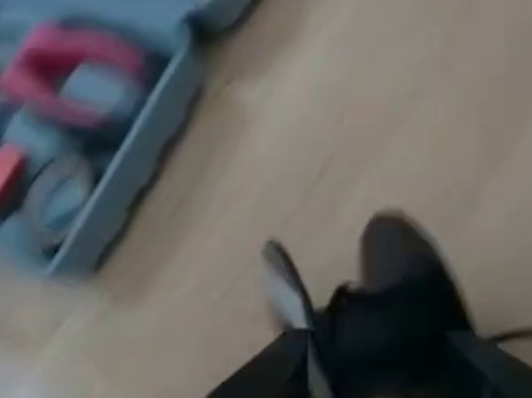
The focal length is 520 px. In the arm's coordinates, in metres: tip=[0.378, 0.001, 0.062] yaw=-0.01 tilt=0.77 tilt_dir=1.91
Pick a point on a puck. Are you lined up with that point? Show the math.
Puck: pixel (409, 284)
Where the gripper would land if it went straight down: (394, 369)
Offset right in the picture ~ 0.005 m
Offset up in the picture ~ 0.021 m
Picture right, in the arm's axes = (cos(yaw), sin(yaw)) = (cos(-0.01), sin(-0.01)) = (1.000, -0.010)
Picture up, in the arm's axes = (-sin(yaw), cos(yaw)) = (0.010, 1.000)
Move = offset right * picture right + offset up * picture up = 0.005 * (1.000, -0.010) + 0.021 * (0.010, 1.000) = (0.005, 0.021) m
Target = tip + move = (0.378, 0.001) + (0.005, 0.021) = (0.383, 0.022) m
Distance to move = sqrt(0.005**2 + 0.021**2) = 0.022 m
Lined up (within 0.02 m)? 0.022 >= 0.02, so no
